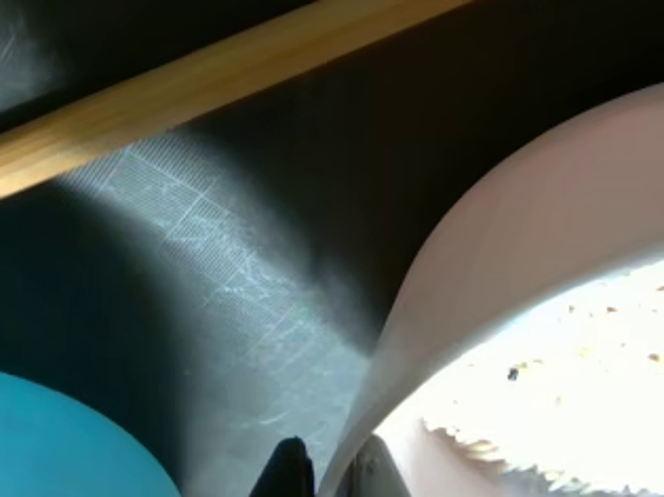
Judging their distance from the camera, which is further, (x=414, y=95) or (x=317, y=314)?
(x=317, y=314)

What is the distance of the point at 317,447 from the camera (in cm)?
14.2

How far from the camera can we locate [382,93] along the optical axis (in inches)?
3.74

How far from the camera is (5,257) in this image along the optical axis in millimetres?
105

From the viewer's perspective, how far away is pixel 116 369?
0.12m

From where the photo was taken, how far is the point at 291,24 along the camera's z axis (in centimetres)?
8.8

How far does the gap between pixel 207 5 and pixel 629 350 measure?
0.09 m

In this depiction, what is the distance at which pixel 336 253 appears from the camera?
0.366 ft

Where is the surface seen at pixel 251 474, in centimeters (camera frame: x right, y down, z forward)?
(-1.7, 4.8, 14.5)

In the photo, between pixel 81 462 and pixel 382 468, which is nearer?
pixel 382 468

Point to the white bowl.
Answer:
(603, 186)

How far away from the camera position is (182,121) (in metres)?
0.09

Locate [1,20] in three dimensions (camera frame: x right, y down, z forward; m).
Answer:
(-0.041, -0.028, 0.083)

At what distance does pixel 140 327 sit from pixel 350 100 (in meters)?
0.05

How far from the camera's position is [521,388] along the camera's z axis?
5.04 inches

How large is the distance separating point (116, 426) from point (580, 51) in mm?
102

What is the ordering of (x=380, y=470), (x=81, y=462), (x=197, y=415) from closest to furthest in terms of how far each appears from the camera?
(x=380, y=470) → (x=81, y=462) → (x=197, y=415)

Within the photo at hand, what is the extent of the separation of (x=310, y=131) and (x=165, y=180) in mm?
22
